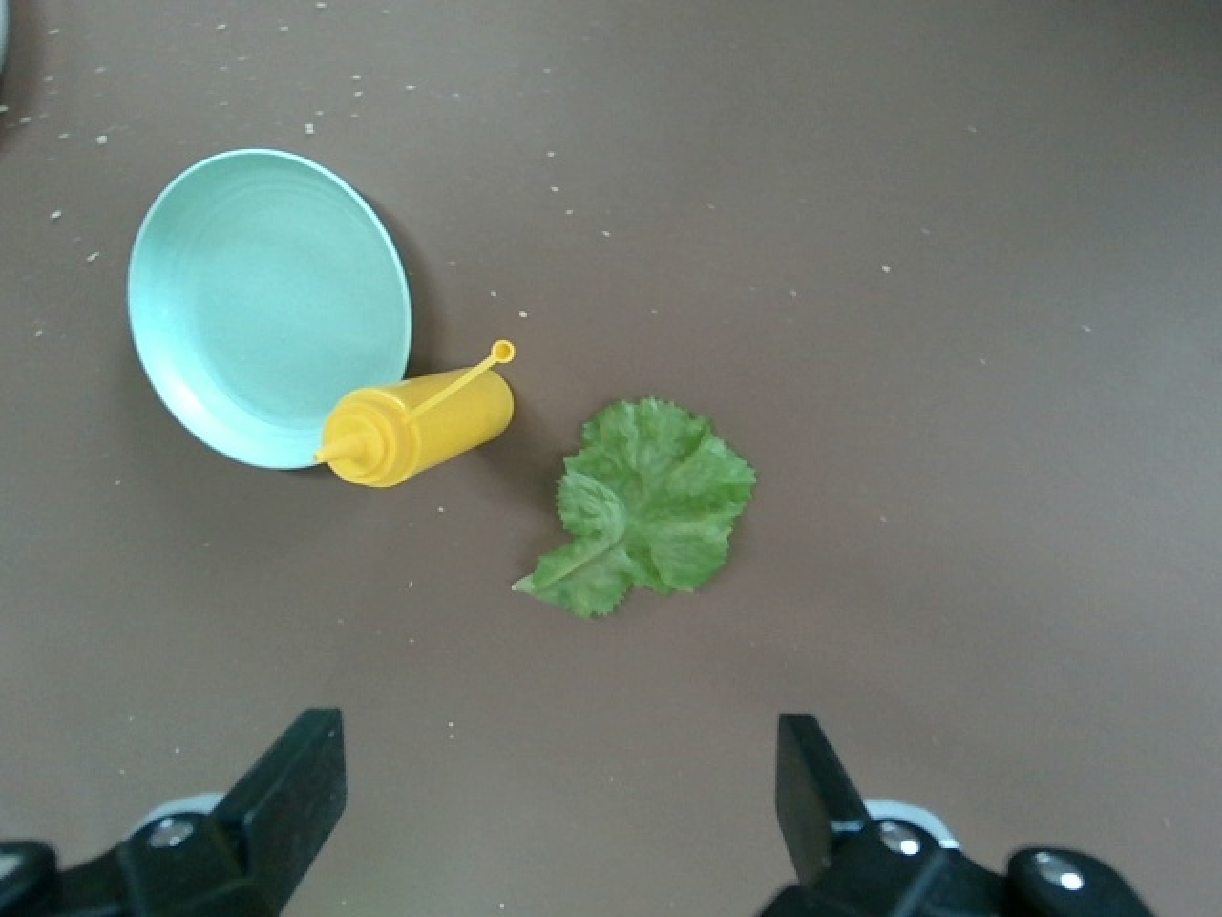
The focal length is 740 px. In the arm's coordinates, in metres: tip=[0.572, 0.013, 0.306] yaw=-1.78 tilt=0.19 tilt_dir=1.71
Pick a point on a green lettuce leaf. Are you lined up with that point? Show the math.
Green lettuce leaf: at (652, 495)
Spot straight below the gripper: (681, 472)
Gap right in the image ≈ -0.018 m
Gap up in the image ≈ -0.015 m
Image right, in the arm's axes = (cos(yaw), sin(yaw)) = (cos(-1.78), sin(-1.78)) = (-0.208, -0.978)
Image up, in the arm's axes = (-sin(yaw), cos(yaw)) = (0.978, -0.208)
Move = gap right * image right + gap up * image up = -0.018 * (-0.208, -0.978) + (-0.015) * (0.978, -0.208) = (-0.011, 0.021) m
Goal = tip + move = (0.572, 0.013) + (-0.011, 0.021) = (0.561, 0.034) m
Distance to move = sqrt((-0.011)^2 + 0.021^2) = 0.024 m
Lined up (within 0.02 m)? 0.024 >= 0.02, so no
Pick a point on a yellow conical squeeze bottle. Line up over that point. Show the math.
Yellow conical squeeze bottle: at (388, 430)
Spot straight below the gripper: (681, 472)
Gap right in the image ≈ -0.119 m
Gap up in the image ≈ 0.043 m
Image right, in the arm's axes = (cos(yaw), sin(yaw)) = (cos(-1.78), sin(-1.78)) = (-0.208, -0.978)
Image up, in the arm's axes = (-sin(yaw), cos(yaw)) = (0.978, -0.208)
Move = gap right * image right + gap up * image up = -0.119 * (-0.208, -0.978) + 0.043 * (0.978, -0.208) = (0.067, 0.107) m
Goal = tip + move = (0.572, 0.013) + (0.067, 0.107) = (0.639, 0.120) m
Distance to move = sqrt(0.067^2 + 0.107^2) = 0.126 m
Lined up before the move (within 0.02 m)? 0.126 >= 0.02, so no
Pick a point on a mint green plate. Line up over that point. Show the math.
Mint green plate: at (270, 300)
Spot straight below the gripper: (681, 472)
Gap right in the image ≈ -0.272 m
Gap up in the image ≈ 0.108 m
Image right, in the arm's axes = (cos(yaw), sin(yaw)) = (cos(-1.78), sin(-1.78)) = (-0.208, -0.978)
Image up, in the arm's axes = (-sin(yaw), cos(yaw)) = (0.978, -0.208)
Move = gap right * image right + gap up * image up = -0.272 * (-0.208, -0.978) + 0.108 * (0.978, -0.208) = (0.162, 0.244) m
Goal = tip + move = (0.572, 0.013) + (0.162, 0.244) = (0.734, 0.257) m
Distance to move = sqrt(0.162^2 + 0.244^2) = 0.293 m
Lined up before the move (within 0.02 m)? 0.293 >= 0.02, so no
